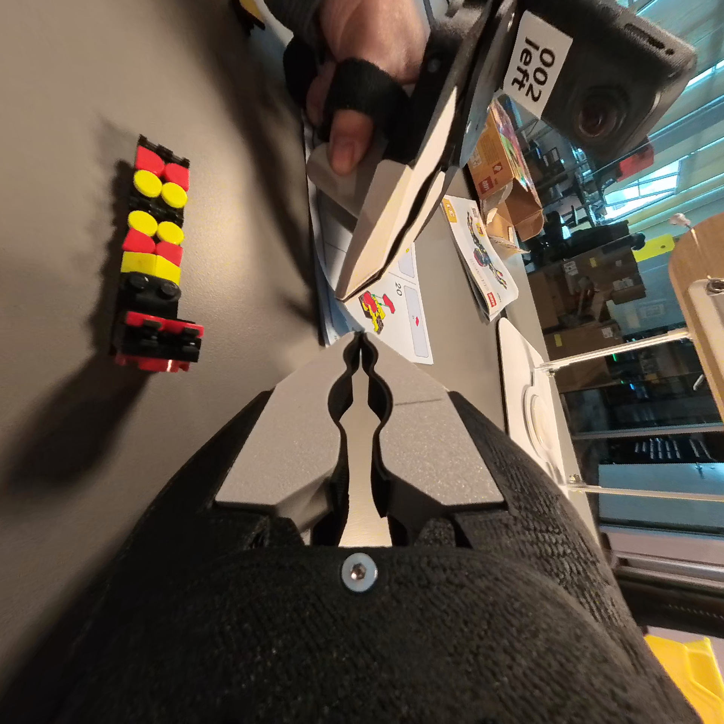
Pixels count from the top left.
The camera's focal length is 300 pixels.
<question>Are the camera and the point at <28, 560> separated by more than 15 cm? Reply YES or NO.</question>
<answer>NO</answer>
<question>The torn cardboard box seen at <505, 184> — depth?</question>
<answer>36.3 cm, roughly.</answer>
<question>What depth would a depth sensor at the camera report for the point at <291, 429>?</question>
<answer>That's 8.3 cm.</answer>
